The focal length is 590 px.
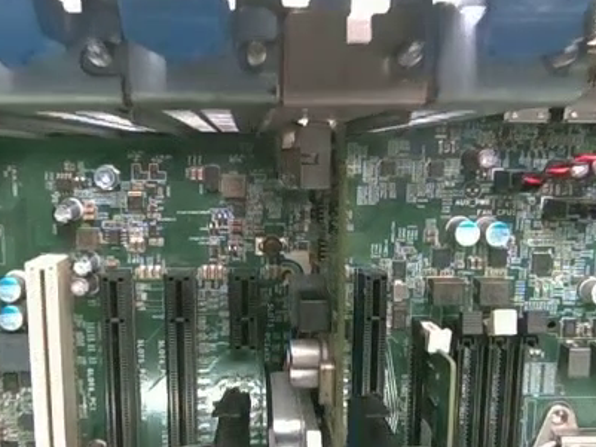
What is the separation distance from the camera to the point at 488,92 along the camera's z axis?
8.1 cm

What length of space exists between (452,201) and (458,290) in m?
0.029

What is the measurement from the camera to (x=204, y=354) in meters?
0.192

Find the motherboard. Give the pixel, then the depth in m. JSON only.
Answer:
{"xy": [208, 229], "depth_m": 0.188}

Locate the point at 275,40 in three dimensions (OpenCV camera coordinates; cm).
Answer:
(-0.3, -2.4, 7.7)

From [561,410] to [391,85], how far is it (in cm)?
16.9

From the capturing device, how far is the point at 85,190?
0.184 metres

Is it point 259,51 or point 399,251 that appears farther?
point 399,251

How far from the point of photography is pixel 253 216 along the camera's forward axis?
7.44 inches

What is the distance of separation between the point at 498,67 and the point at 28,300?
14.9 cm

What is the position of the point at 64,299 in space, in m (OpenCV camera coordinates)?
(-0.073, 0.024, 0.178)

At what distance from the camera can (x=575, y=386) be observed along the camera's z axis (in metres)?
0.204

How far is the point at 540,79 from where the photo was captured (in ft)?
0.266

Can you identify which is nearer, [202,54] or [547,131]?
[202,54]

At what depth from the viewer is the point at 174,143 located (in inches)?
7.26

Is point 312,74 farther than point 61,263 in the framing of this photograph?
No

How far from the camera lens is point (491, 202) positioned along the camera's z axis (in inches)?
7.66

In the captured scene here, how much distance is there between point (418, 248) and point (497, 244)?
24 millimetres
